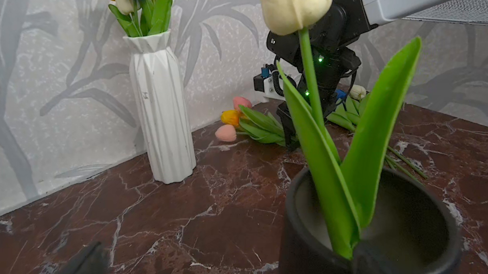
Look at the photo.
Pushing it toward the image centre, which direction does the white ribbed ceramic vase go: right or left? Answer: Right.
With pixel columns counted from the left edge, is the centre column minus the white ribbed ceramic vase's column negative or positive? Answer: Positive.
